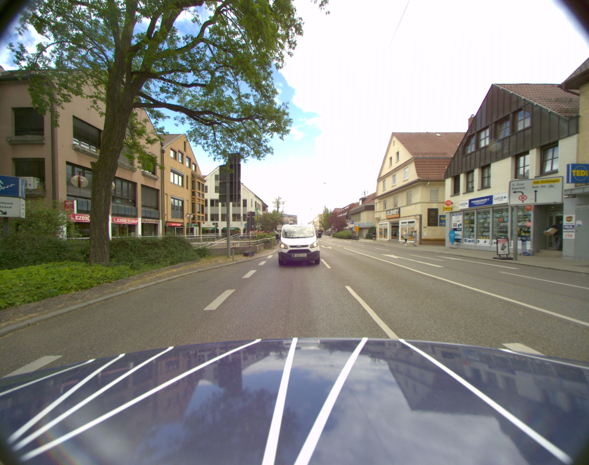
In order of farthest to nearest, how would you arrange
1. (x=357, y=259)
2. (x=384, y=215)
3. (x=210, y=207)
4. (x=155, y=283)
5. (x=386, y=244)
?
(x=210, y=207)
(x=384, y=215)
(x=386, y=244)
(x=357, y=259)
(x=155, y=283)

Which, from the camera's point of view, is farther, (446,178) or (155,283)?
(446,178)

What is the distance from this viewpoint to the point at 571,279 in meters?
7.26

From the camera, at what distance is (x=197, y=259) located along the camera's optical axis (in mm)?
10857

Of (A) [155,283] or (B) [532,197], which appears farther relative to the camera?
(B) [532,197]

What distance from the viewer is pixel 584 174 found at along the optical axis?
9.67m

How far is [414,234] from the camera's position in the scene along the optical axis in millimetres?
21481

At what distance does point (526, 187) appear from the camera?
1000 cm

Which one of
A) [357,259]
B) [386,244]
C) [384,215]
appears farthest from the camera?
[384,215]

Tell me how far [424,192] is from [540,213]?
1119cm

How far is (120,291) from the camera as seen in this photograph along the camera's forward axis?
227 inches

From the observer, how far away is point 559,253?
442 inches

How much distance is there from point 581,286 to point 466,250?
1193 centimetres

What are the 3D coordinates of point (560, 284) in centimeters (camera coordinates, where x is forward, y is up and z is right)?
(633, -151, 812)

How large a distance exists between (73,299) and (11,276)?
2.32 meters

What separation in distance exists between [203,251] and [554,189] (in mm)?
17973

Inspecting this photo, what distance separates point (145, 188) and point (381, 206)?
31.6m

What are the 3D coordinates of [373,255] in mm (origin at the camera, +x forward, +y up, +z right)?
(14259, -1391, 5336)

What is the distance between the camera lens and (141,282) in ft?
22.0

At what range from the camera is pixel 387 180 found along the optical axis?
31391 mm

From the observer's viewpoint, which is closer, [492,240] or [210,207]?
[492,240]

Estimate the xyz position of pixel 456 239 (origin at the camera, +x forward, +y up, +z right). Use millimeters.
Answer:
(17882, -444, 13945)

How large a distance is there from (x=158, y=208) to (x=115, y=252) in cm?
1638
